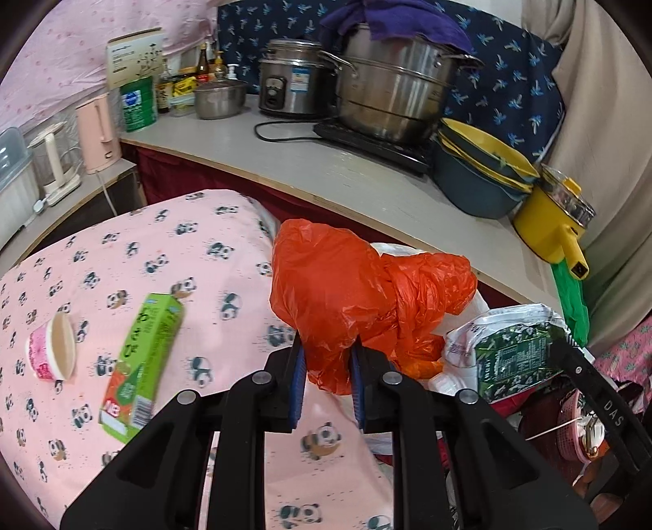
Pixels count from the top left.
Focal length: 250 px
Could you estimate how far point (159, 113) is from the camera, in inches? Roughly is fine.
28 inches

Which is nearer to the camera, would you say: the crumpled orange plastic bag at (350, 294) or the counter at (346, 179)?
the crumpled orange plastic bag

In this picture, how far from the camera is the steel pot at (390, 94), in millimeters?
416 millimeters

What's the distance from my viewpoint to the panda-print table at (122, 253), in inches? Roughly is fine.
11 inches

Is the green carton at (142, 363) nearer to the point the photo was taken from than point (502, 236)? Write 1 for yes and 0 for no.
1

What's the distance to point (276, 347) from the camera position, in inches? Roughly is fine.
9 inches

